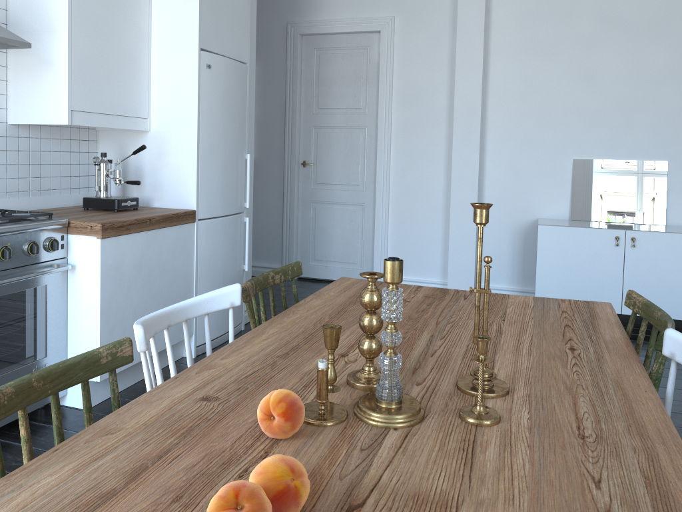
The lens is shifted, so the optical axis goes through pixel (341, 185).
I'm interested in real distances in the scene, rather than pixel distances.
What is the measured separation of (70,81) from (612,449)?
2.76 m

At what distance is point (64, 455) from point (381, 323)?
2.12 ft

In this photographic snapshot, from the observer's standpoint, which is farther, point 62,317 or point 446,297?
point 62,317

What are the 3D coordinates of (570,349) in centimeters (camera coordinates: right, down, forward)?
(62, 44, 158)

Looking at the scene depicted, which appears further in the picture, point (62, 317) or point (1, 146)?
point (1, 146)

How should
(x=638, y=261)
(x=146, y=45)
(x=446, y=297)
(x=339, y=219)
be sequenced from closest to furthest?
1. (x=446, y=297)
2. (x=146, y=45)
3. (x=638, y=261)
4. (x=339, y=219)

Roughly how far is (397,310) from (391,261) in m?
0.10

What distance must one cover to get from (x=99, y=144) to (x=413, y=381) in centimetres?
290

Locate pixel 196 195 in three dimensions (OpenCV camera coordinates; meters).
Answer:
(-0.84, 0.06, 3.41)

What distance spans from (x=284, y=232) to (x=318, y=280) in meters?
0.59

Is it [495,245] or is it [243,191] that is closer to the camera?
[243,191]

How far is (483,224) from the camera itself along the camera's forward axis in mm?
1269

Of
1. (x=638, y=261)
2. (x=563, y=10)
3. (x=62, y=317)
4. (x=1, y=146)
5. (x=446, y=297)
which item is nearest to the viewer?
(x=446, y=297)

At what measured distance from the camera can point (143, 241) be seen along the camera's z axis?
297 centimetres

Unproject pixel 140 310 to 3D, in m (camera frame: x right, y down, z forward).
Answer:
(-1.02, 0.63, 2.97)

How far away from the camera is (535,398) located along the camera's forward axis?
4.09ft

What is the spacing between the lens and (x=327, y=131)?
18.3ft

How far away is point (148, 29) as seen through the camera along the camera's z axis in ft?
11.2

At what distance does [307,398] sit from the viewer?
1.22 meters

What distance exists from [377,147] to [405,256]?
1021mm

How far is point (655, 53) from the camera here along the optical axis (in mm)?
4628

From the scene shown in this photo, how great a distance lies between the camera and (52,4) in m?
2.87

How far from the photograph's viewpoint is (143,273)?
298 cm
